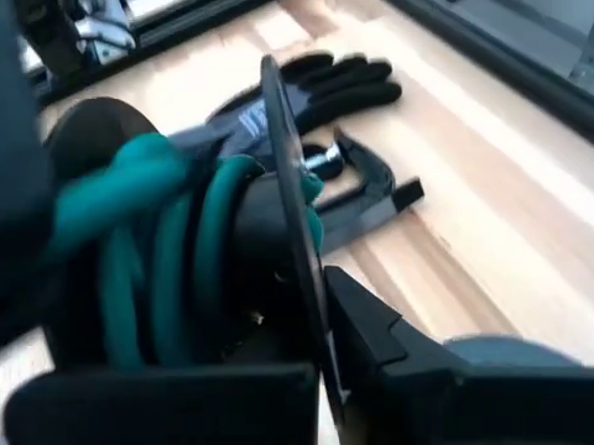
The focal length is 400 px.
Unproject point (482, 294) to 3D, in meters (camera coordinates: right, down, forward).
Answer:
(0.117, 0.046, 0.255)

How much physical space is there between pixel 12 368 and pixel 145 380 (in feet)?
1.124

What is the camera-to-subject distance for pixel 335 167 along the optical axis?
1.078 ft

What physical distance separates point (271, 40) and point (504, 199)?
32.4cm

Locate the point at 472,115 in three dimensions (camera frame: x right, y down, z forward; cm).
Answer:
(14.7, -9.0, 33.9)

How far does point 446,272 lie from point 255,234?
0.694 feet

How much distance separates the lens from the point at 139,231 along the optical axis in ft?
0.285

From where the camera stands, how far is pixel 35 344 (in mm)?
300

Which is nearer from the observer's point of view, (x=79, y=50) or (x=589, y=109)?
(x=589, y=109)

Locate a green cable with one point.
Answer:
(156, 247)

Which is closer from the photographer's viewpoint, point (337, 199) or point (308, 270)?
point (308, 270)

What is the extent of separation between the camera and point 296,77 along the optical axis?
15.18 inches

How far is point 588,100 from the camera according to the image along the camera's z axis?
306mm

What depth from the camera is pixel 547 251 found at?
0.859 feet

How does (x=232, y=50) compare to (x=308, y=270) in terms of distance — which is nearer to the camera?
(x=308, y=270)

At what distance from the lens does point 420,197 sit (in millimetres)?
300

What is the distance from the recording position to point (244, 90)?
402 mm

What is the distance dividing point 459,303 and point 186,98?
350 mm
